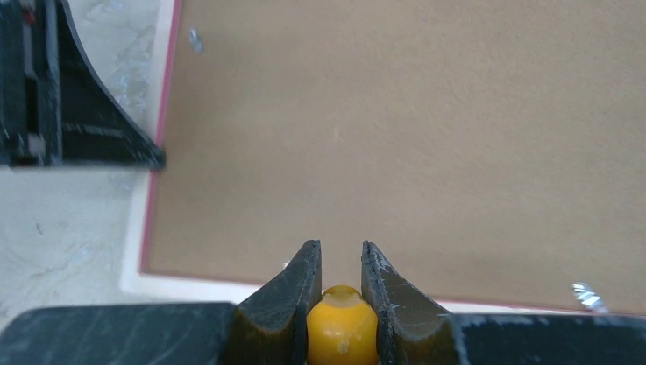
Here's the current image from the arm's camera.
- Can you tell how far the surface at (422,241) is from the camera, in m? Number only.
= 0.237
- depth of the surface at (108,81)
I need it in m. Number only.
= 0.346
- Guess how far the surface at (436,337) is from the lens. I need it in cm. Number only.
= 3.9
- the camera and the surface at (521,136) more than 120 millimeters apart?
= Yes
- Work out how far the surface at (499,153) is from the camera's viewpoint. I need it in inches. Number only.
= 9.1
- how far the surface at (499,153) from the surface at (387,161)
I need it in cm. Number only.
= 7.0
